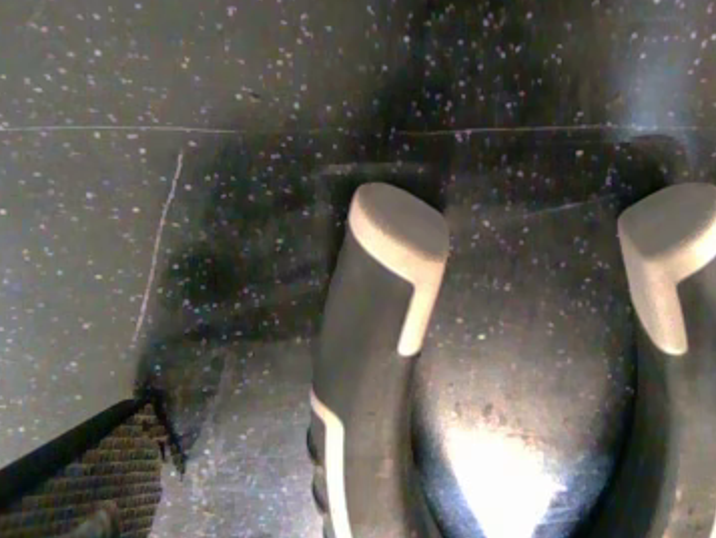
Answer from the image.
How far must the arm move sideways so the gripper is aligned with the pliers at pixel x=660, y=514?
Right 1.1 inches.
